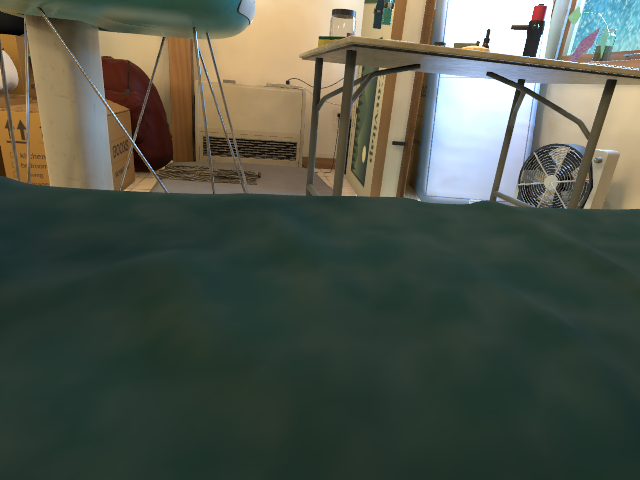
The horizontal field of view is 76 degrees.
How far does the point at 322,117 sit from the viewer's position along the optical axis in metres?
3.230

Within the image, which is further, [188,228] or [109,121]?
[109,121]

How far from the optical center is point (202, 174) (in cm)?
228.7

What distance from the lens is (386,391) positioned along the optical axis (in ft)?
0.788

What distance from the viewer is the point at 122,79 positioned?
7.946 feet

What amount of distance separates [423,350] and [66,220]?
366 millimetres

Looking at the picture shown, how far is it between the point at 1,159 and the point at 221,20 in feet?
6.543

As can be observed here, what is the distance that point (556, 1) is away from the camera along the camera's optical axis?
8.032 ft

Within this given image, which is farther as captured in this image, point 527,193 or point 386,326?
point 527,193

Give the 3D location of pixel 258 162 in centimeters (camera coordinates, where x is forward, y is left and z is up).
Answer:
(298.6, 45.0, 56.8)

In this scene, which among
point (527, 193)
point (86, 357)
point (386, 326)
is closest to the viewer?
point (86, 357)

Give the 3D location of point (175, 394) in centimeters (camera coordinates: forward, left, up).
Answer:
(22.8, 8.1, -8.6)

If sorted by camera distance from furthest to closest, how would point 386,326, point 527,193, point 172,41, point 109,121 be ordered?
point 172,41 > point 527,193 > point 109,121 > point 386,326

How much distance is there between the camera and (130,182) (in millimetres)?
2396

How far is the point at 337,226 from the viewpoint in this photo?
0.459 m

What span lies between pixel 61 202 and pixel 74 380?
0.949 feet

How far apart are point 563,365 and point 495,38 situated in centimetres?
254.8

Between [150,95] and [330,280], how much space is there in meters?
2.609

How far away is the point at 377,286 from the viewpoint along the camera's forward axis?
34.0 centimetres

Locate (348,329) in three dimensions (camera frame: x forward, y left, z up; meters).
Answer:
(0.282, -0.020, -0.062)

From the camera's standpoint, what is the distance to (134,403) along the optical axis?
0.221 m

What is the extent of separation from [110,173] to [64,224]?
0.657 m

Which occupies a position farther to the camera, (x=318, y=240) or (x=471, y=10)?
(x=471, y=10)
